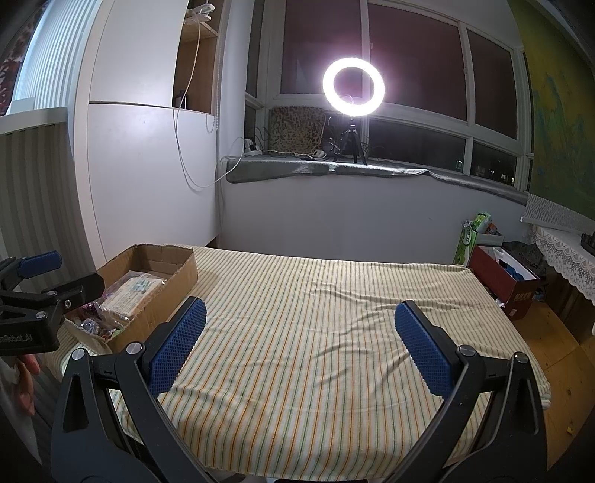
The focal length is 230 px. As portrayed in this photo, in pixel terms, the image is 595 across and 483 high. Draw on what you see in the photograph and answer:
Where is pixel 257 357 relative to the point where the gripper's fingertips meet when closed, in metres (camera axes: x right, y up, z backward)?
(-0.052, -0.117, -0.125)

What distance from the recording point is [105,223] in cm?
36.0

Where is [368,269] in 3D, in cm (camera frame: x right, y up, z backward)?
(15.0, -7.3, -47.1)

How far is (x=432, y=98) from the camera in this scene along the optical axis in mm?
1254

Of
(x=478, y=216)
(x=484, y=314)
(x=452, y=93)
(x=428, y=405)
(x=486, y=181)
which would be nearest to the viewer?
(x=428, y=405)

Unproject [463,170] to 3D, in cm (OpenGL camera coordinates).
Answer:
(129.2, 50.2, -139.7)

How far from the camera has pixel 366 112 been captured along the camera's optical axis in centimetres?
80.7

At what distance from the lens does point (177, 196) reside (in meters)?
0.642

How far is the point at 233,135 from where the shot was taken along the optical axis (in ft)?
3.176

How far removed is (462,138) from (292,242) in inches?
61.28

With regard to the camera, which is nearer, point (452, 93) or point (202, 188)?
point (202, 188)

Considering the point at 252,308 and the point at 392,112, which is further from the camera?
the point at 392,112

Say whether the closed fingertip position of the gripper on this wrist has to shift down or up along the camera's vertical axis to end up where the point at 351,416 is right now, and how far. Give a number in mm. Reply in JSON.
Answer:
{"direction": "down", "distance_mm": 152}

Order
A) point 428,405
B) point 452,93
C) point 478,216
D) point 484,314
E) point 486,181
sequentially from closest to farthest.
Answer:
point 428,405 → point 484,314 → point 478,216 → point 452,93 → point 486,181

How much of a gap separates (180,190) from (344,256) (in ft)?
2.232

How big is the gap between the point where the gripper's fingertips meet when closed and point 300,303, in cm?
24.8

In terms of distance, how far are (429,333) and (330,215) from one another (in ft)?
2.735

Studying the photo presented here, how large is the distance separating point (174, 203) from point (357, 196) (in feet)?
2.126

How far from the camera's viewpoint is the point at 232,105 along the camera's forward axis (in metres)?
0.900

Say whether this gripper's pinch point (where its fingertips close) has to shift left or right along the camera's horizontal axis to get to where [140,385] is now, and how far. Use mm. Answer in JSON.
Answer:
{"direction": "left", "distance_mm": 46}

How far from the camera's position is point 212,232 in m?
0.907

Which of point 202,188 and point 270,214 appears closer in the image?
point 202,188

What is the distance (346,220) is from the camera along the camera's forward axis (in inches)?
35.15

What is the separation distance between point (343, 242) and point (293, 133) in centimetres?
88.6

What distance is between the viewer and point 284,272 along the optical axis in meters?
0.455

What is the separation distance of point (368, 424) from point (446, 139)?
181.9 centimetres

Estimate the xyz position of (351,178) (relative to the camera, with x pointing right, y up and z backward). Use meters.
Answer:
(0.199, 0.215, -0.832)
